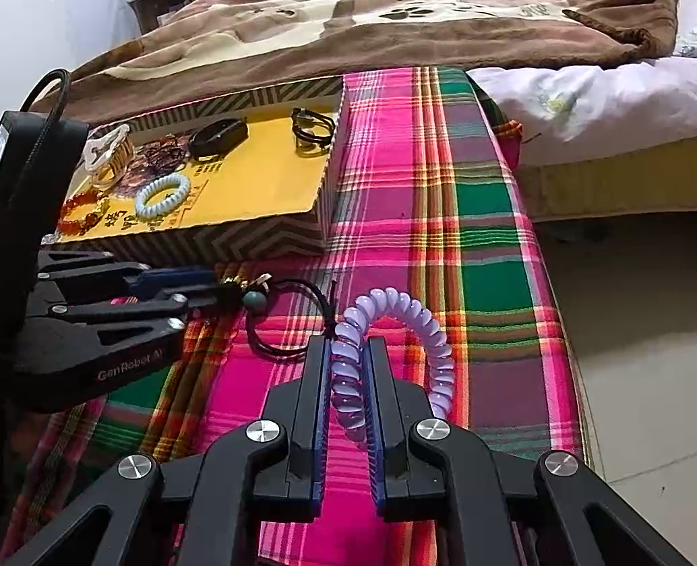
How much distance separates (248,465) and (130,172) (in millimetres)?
417

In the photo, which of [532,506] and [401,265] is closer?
[532,506]

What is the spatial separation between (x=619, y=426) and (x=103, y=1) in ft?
9.240

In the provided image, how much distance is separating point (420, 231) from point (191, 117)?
32.2cm

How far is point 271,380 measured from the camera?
0.666ft

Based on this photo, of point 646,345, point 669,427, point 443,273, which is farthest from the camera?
point 646,345

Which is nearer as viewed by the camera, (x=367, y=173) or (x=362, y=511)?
(x=362, y=511)

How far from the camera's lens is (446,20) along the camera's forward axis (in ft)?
2.586

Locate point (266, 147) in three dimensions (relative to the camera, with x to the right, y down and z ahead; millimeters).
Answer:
(-76, -125, 366)

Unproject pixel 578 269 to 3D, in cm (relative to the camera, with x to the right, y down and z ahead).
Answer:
(52.3, -2.0, 84.3)

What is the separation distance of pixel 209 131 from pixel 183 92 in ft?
1.180

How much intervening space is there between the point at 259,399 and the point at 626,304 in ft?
2.811

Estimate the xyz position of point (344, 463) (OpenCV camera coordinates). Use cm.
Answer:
(-0.2, 7.9, 16.8)

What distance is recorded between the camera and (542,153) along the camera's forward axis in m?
0.538

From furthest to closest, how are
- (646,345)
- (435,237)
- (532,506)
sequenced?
(646,345)
(435,237)
(532,506)

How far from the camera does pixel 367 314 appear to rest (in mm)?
129

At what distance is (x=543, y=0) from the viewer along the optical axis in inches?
38.12

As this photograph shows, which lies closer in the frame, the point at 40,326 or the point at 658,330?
the point at 40,326

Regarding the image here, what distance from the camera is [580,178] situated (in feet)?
1.863

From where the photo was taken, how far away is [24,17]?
3.710ft

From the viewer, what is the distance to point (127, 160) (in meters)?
0.398

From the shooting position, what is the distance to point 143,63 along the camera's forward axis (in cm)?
78.5

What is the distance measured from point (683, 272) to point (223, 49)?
1.242 meters
